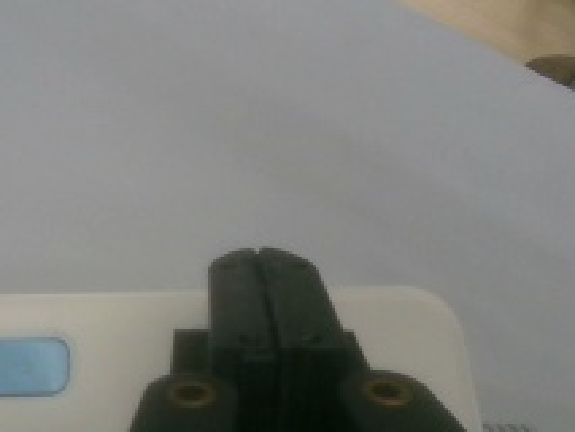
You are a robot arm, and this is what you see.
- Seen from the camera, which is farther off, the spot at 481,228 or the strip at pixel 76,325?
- The spot at 481,228.
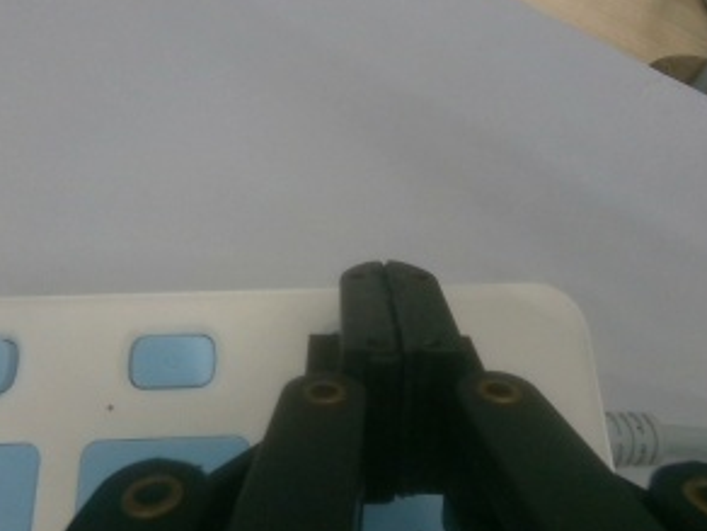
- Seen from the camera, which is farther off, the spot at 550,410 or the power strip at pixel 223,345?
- The power strip at pixel 223,345.
